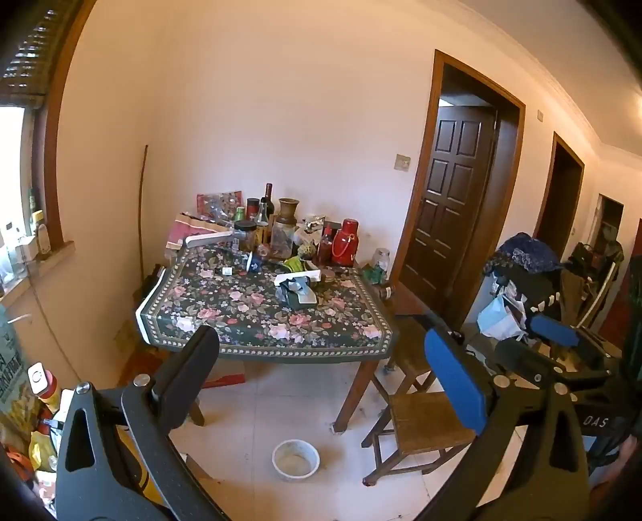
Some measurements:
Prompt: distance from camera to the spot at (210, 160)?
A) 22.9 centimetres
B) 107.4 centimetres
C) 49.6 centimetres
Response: B)

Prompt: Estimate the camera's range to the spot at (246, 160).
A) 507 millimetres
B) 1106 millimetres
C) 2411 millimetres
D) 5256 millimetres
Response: B)

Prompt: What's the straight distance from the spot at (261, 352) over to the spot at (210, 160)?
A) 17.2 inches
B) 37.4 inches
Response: B)

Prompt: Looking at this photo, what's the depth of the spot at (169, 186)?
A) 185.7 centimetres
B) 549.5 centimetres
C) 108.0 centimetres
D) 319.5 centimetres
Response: C)

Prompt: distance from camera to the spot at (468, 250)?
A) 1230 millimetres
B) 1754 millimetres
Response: B)

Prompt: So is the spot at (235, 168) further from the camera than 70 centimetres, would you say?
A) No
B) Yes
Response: B)

